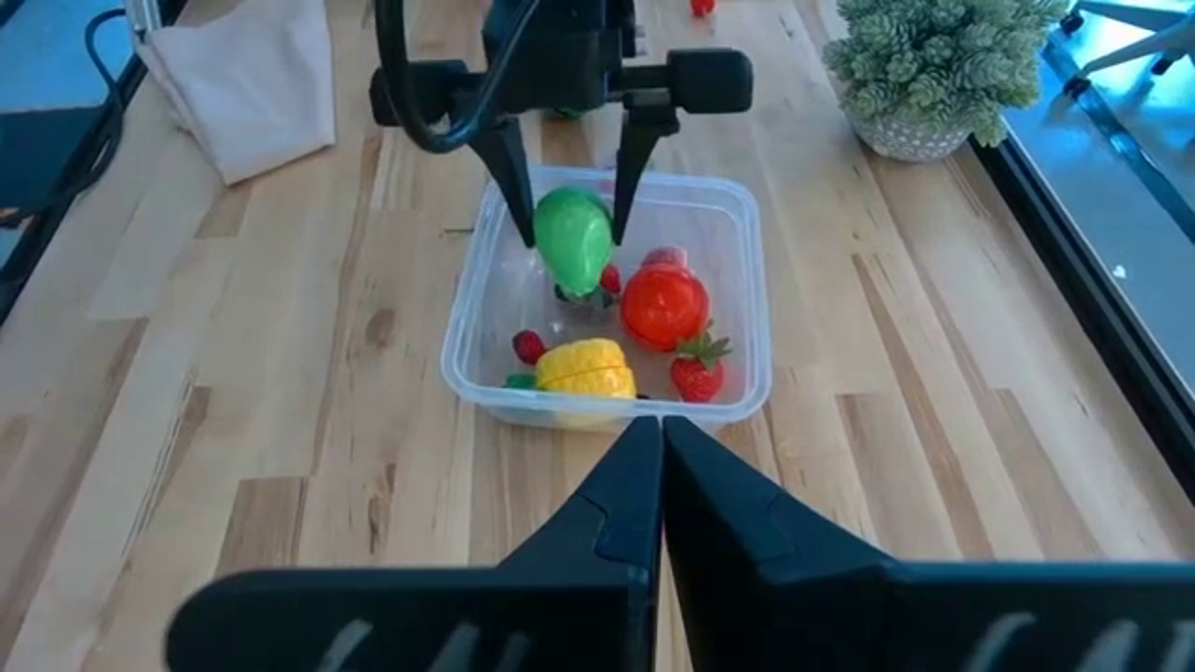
Query: Is the red tomato located at (665, 299) narrow enough relative to a 12 centimetres gripper opening?
Result: yes
Query: Which vertical direction in the frame gets the container located at (695, 213) over to the strawberry located at (699, 372)?
Result: down
Query: Considering the location of the red tomato located at (665, 299), what displacement along the camera's left/right, up/down and forward/back would the container located at (695, 213) need to reach it? (in centimetres)
Result: left 2.3, down 5.9, back 3.4
